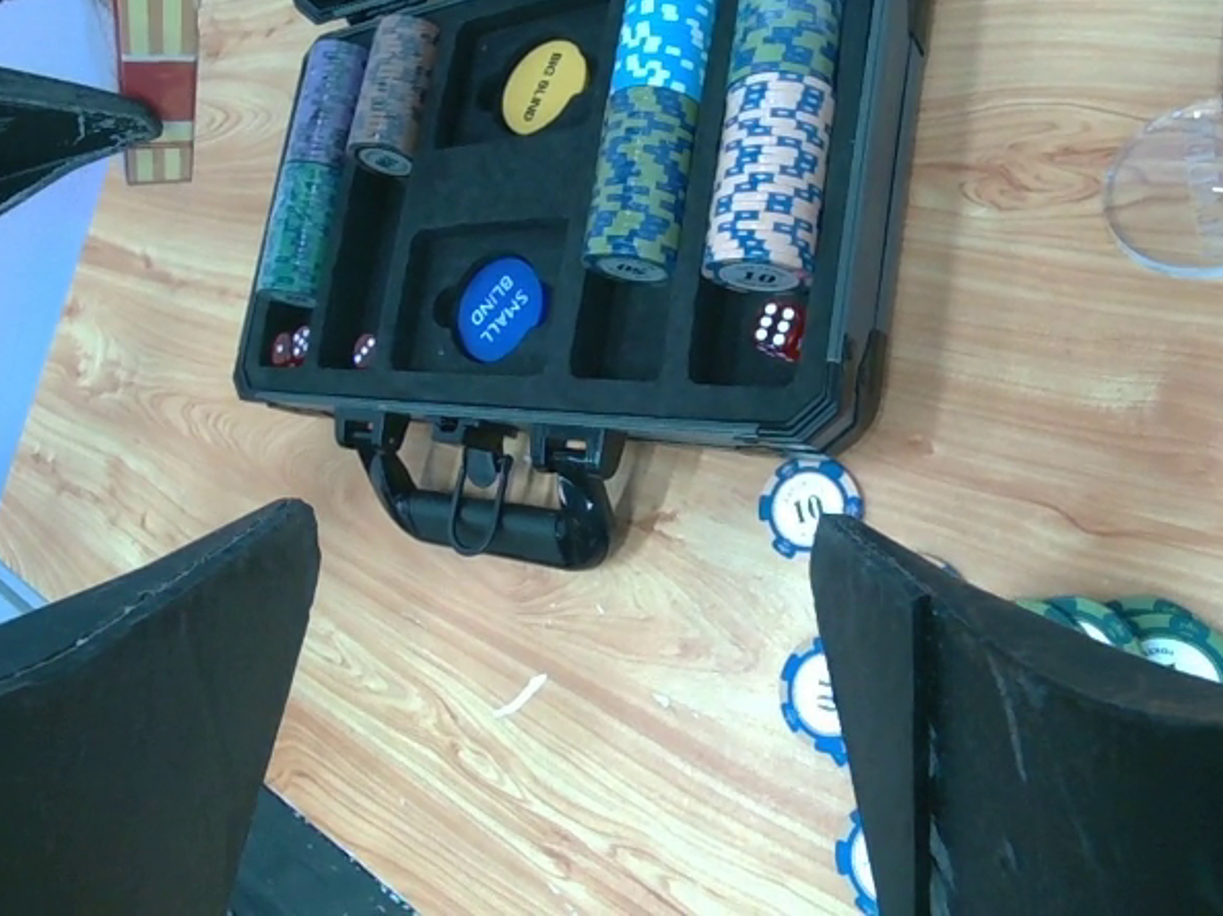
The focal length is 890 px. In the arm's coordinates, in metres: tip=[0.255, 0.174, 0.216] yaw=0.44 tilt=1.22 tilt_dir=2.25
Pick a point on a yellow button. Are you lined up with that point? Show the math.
Yellow button: pixel (547, 81)
Spot straight below the gripper: (892, 595)
Error right in the image ≈ -0.125 m
Error up in the image ≈ 0.237 m
Image right, in the arm's axes = (cos(yaw), sin(yaw)) = (cos(0.44), sin(0.44)) = (0.905, 0.426)
Image up, in the arm's axes = (-sin(yaw), cos(yaw)) = (-0.426, 0.905)
Move = error right × image right + error up × image up = -0.125 × (0.905, 0.426) + 0.237 × (-0.426, 0.905) = (-0.214, 0.161) m
Goal = tip + move = (0.255, 0.174) + (-0.214, 0.161) = (0.041, 0.335) m
Length of the move = √((-0.214)² + 0.161²) = 0.268 m
Lined up (within 0.02 m)? 0.268 ≥ 0.02, so no
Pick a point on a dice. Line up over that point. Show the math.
Dice: pixel (782, 312)
Spot straight below the gripper: (892, 595)
Error right in the image ≈ -0.016 m
Error up in the image ≈ 0.094 m
Image right, in the arm's axes = (cos(yaw), sin(yaw)) = (cos(0.44), sin(0.44)) = (0.905, 0.426)
Image up, in the arm's axes = (-sin(yaw), cos(yaw)) = (-0.426, 0.905)
Move = error right × image right + error up × image up = -0.016 × (0.905, 0.426) + 0.094 × (-0.426, 0.905) = (-0.055, 0.078) m
Goal = tip + move = (0.255, 0.174) + (-0.055, 0.078) = (0.200, 0.252) m
Length of the move = √((-0.055)² + 0.078²) = 0.095 m
Lined up already (within 0.02 m)? 0.095 ≥ 0.02, so no
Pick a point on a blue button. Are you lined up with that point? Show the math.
Blue button: pixel (504, 291)
Spot straight below the gripper: (892, 595)
Error right in the image ≈ -0.148 m
Error up in the image ≈ 0.137 m
Image right, in the arm's axes = (cos(yaw), sin(yaw)) = (cos(0.44), sin(0.44)) = (0.905, 0.426)
Image up, in the arm's axes = (-sin(yaw), cos(yaw)) = (-0.426, 0.905)
Move = error right × image right + error up × image up = -0.148 × (0.905, 0.426) + 0.137 × (-0.426, 0.905) = (-0.192, 0.061) m
Goal = tip + move = (0.255, 0.174) + (-0.192, 0.061) = (0.063, 0.235) m
Length of the move = √((-0.192)² + 0.061²) = 0.201 m
Lined up (within 0.02 m)? 0.201 ≥ 0.02, so no
